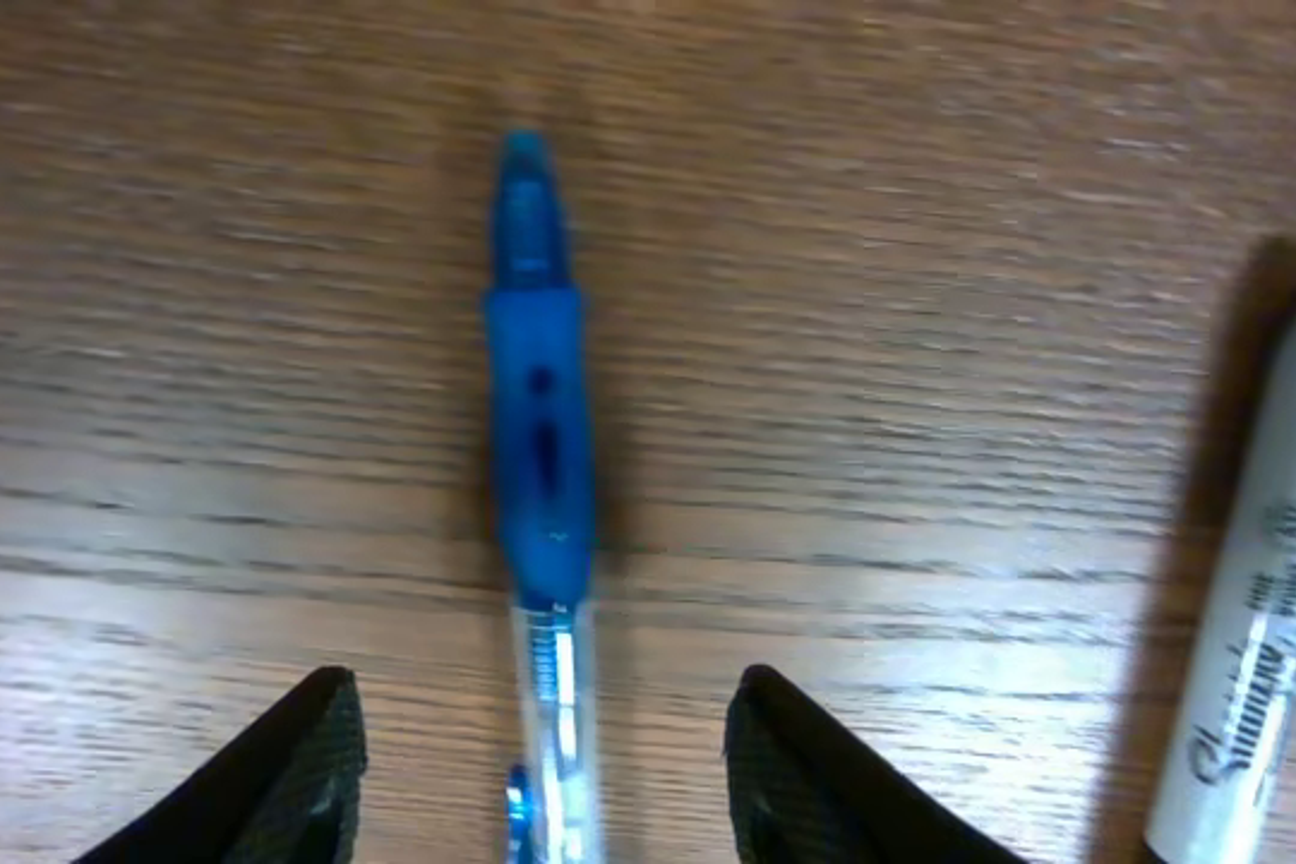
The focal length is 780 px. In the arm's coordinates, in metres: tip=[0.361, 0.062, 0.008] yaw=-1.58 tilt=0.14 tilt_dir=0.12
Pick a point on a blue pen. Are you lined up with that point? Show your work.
Blue pen: pixel (543, 447)
Spot straight below the gripper: (553, 653)
Error right in the image ~ -0.001 m
Error up in the image ~ 0.032 m
Image right, in the arm's axes = (cos(yaw), sin(yaw)) = (cos(-1.58), sin(-1.58)) = (-0.009, -1.000)
Image up, in the arm's axes = (-sin(yaw), cos(yaw)) = (1.000, -0.009)
Move = error right * image right + error up * image up = -0.001 * (-0.009, -1.000) + 0.032 * (1.000, -0.009) = (0.032, 0.001) m
New position = tip + move = (0.361, 0.062) + (0.032, 0.001) = (0.393, 0.063) m
Length of the move = sqrt(0.032**2 + 0.001**2) = 0.032 m
Lined up (within 0.02 m)? 0.032 >= 0.02, so no
